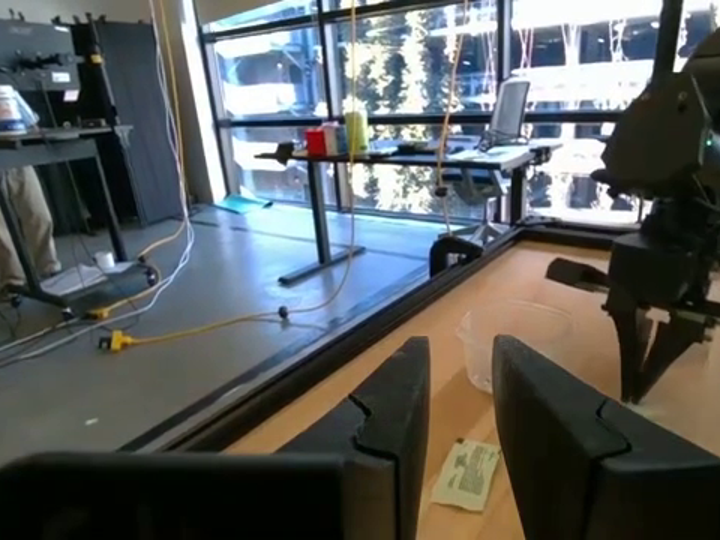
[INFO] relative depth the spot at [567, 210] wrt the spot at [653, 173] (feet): 9.4
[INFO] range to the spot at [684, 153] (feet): 0.9
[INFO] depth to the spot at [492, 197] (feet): 8.7
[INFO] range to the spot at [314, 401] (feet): 1.3
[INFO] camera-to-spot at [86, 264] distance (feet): 10.5
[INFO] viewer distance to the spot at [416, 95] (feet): 11.5
